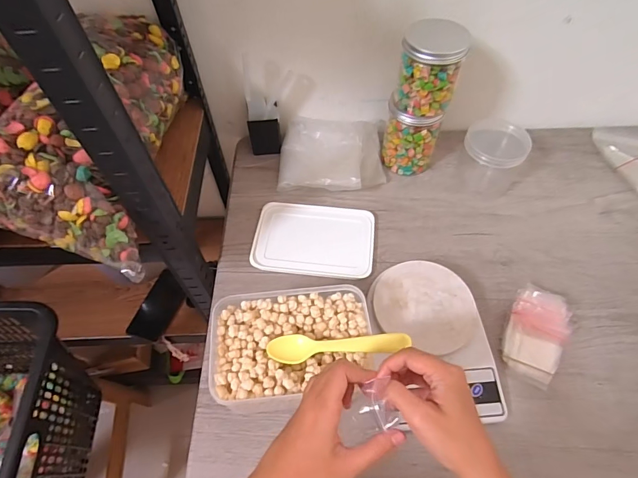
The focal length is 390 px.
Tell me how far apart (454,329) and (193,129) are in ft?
1.674

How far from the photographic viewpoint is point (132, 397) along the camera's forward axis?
1.153 metres

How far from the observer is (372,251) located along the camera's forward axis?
1.991ft

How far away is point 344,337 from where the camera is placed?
450mm

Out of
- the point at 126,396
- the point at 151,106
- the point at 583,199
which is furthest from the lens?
the point at 126,396

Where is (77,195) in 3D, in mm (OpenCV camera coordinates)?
(-263, -47, 419)

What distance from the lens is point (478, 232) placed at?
2.073ft

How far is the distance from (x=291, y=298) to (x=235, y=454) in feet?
0.637

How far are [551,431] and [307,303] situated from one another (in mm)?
326

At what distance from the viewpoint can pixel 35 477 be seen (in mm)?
521

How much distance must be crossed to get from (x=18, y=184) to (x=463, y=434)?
0.475m

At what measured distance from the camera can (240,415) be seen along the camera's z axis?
0.475 m

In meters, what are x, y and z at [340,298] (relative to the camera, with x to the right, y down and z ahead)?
(0.026, 0.074, 0.481)

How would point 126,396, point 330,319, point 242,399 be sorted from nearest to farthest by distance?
point 242,399 < point 330,319 < point 126,396

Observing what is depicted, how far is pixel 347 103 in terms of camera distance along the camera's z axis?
728 mm

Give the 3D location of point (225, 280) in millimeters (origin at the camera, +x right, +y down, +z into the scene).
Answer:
(-143, 64, 592)

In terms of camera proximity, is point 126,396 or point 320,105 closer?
point 320,105

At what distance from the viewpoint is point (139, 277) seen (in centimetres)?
46.5

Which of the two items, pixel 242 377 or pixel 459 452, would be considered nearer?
pixel 459 452

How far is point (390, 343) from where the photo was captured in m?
0.429

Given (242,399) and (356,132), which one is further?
(356,132)

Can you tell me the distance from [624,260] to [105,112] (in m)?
0.718

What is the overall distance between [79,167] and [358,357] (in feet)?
1.227
